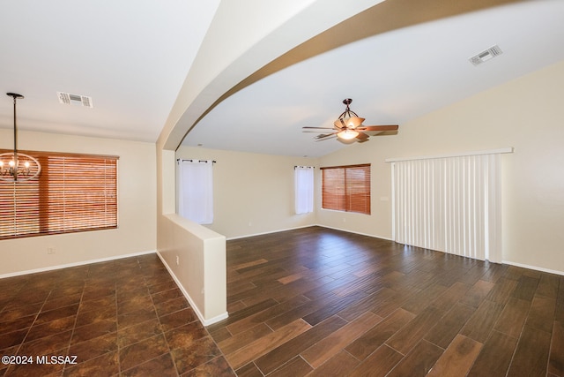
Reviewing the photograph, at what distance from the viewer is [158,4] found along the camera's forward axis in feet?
4.83

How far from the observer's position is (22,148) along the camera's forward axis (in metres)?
3.63

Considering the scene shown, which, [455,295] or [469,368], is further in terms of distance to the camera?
[455,295]

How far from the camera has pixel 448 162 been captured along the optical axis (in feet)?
15.0

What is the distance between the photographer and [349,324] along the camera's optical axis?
2311 mm

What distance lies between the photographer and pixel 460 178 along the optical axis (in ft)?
14.4

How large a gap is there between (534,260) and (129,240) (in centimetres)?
745

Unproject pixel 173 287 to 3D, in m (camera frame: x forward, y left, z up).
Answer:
(3.19, 1.60, -1.45)

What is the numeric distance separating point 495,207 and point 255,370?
484 cm

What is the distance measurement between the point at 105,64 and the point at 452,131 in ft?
18.8

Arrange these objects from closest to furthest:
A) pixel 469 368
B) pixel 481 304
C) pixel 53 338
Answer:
pixel 469 368 < pixel 53 338 < pixel 481 304

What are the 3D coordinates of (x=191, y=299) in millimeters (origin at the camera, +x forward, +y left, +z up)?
(2736, 1135, -1396)

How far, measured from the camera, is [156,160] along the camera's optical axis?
4.74 m

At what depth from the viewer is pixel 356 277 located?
11.3 ft

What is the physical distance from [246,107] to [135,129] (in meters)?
1.97

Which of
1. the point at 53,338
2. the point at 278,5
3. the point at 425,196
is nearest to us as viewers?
the point at 278,5

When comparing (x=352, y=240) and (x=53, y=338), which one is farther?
(x=352, y=240)

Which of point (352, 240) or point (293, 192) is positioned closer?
point (352, 240)

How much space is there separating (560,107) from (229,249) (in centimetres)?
634

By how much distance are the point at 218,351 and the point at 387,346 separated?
5.05ft

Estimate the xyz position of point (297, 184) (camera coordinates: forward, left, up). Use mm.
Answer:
(7074, -501, 115)

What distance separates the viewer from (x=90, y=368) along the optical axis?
178cm

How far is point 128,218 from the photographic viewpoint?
448 centimetres
